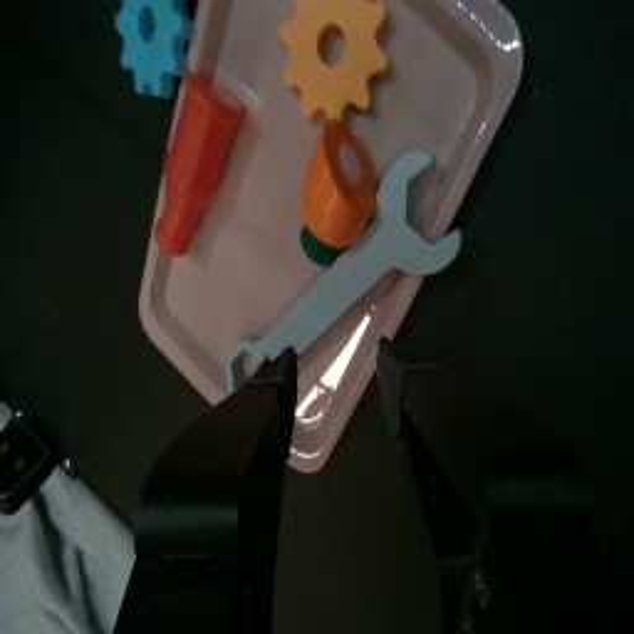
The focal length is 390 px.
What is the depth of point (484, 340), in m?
0.21
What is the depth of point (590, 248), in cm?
17.9
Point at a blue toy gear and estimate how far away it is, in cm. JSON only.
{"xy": [154, 30], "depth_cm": 20.5}
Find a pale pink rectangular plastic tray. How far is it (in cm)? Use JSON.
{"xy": [471, 75], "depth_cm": 17.5}
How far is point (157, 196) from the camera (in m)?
0.24
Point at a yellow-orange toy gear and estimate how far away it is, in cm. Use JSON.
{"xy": [335, 50], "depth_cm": 18.8}
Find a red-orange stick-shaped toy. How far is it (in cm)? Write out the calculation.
Location: (194, 162)
Opposite edges: (167, 158), (225, 172)
Apparent span = sqrt((225 - 167)**2 + (172 - 158)**2) = 60 px
Physical span ~ 3.1 cm
Depth = focal length * physical span / apparent span = 390 * 3.1 / 60 = 20.1 cm
